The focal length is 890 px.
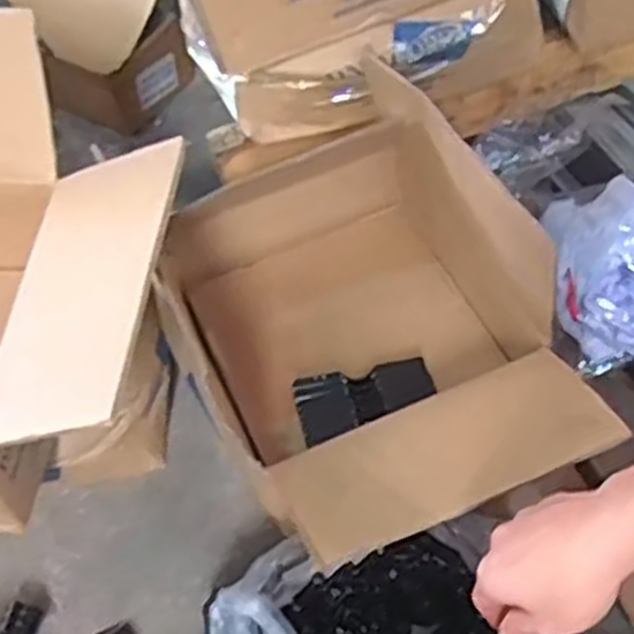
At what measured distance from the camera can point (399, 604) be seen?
2.532ft

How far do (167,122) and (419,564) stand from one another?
0.71 metres

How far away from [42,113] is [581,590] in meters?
0.57

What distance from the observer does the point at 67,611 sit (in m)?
0.83

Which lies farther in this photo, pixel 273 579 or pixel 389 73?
pixel 389 73

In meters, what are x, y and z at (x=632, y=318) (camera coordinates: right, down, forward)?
(0.296, 0.002, 0.822)

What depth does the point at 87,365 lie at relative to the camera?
638 millimetres

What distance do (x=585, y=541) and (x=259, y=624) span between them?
30.0 cm

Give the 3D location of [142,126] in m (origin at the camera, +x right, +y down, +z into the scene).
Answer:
(-0.225, -0.246, 1.209)

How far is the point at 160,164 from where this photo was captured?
725 millimetres

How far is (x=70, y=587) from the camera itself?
0.84 meters

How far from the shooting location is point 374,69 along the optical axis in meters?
0.84

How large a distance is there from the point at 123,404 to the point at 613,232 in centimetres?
48.7

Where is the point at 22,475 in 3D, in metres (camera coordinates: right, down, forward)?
(-0.234, 0.127, 0.723)

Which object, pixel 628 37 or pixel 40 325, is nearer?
pixel 40 325

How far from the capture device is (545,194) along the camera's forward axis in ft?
3.27

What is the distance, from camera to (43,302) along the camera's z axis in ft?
2.37

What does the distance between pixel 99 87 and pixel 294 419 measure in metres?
0.54

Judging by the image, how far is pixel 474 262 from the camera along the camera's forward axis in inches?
35.14

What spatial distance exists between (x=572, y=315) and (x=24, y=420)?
50.5 cm

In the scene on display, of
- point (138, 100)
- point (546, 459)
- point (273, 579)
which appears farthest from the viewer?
point (138, 100)

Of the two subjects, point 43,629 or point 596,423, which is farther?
point 43,629

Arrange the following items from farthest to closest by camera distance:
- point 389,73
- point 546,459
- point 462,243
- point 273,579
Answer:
point 462,243 > point 389,73 > point 273,579 > point 546,459
